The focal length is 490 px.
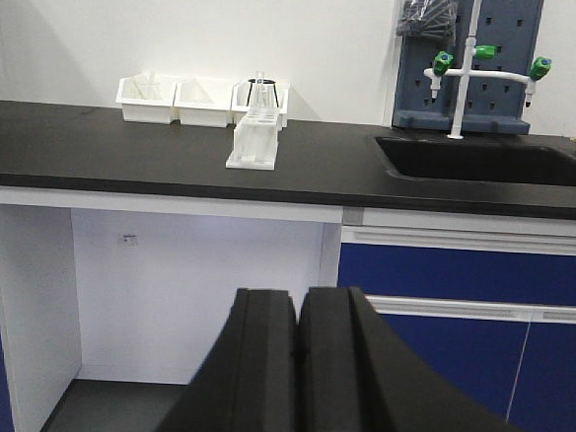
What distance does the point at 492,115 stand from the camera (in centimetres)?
150.8

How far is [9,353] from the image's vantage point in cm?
105.0

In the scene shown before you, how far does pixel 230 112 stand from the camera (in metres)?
1.356

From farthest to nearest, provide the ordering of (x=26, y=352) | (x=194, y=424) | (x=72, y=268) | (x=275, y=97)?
(x=275, y=97)
(x=72, y=268)
(x=26, y=352)
(x=194, y=424)

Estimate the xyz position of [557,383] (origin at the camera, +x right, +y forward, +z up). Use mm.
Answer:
(551, 1019, -341)

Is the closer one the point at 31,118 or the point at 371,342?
the point at 371,342

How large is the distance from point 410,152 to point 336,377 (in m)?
1.340

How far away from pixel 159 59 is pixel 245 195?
0.841m

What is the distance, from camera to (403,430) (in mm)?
67

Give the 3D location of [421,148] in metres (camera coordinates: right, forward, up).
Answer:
(0.375, 1.362, 0.190)

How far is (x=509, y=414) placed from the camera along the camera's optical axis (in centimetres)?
104.5

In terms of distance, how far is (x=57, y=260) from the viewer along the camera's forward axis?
122.5cm

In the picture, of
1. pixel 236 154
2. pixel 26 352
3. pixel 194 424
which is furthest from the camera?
pixel 26 352

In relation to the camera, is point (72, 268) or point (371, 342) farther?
point (72, 268)

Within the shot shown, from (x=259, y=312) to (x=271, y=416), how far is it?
2.9 centimetres

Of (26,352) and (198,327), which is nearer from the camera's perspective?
(26,352)

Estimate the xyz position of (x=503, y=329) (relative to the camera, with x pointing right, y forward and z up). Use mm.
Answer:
(424, 976, -224)

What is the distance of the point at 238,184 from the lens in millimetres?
882

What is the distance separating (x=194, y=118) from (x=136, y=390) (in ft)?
2.544

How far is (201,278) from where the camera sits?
4.340 ft

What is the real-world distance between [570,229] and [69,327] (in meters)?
1.216

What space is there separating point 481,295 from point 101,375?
42.15 inches

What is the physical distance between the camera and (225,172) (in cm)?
95.7
